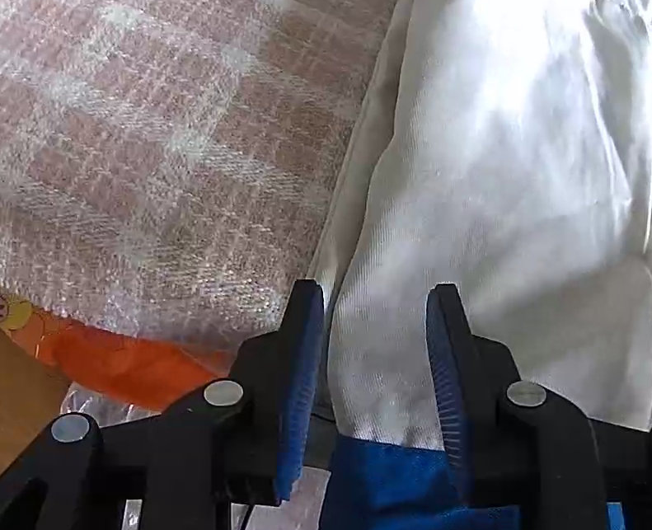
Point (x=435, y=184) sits 0.17 m from the camera.
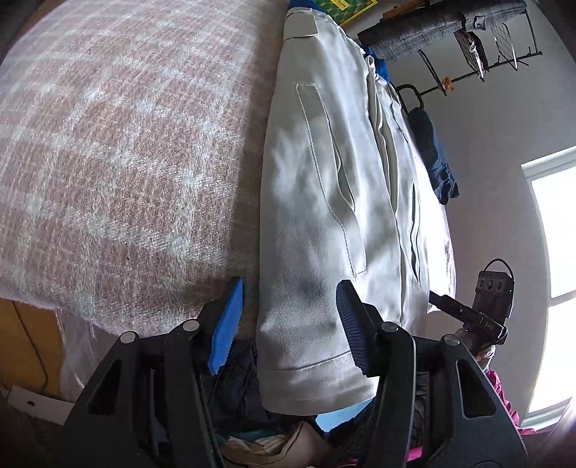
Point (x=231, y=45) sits 0.17 m from the camera.
